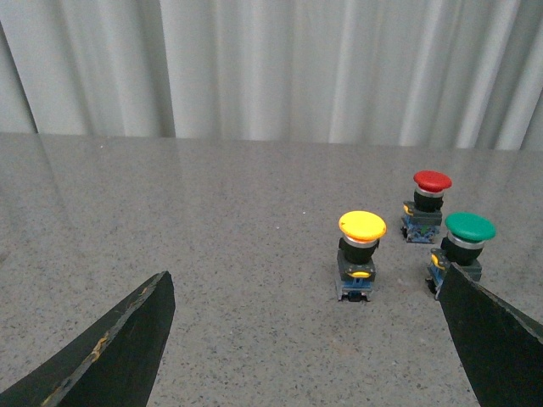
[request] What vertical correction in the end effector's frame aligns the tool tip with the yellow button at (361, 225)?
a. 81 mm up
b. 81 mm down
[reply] b
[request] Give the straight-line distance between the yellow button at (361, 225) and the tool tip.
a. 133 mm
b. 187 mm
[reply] b
